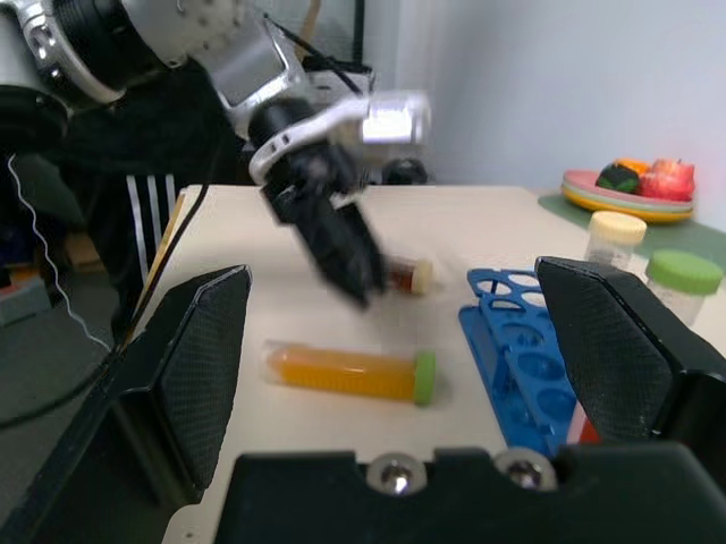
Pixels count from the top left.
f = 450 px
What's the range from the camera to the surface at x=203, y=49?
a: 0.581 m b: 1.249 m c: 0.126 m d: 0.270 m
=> d
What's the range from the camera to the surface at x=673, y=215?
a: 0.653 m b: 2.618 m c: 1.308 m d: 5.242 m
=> a
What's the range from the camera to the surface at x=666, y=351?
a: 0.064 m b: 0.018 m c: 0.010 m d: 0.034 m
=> a
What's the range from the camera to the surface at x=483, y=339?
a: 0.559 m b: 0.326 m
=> b
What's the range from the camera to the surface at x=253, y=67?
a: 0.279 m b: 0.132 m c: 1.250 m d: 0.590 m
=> a
